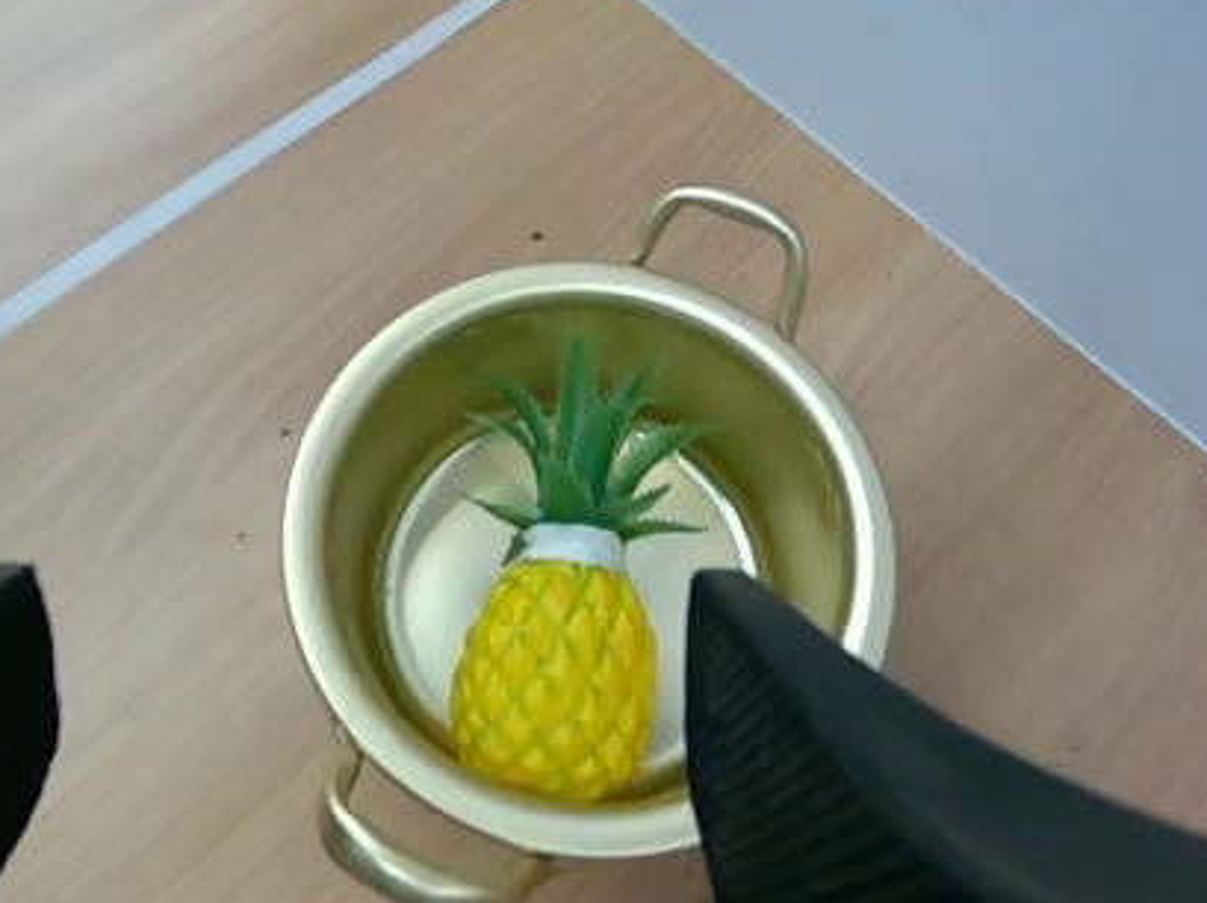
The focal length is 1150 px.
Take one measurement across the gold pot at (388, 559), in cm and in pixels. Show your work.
Real span ~ 16.3 cm
Edges: (464, 285), (681, 847)
Span in pixels = sqrt((681 - 464)**2 + (847 - 285)**2) = 602 px
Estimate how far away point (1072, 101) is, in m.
0.352
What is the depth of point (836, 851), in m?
0.076
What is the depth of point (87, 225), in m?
0.437
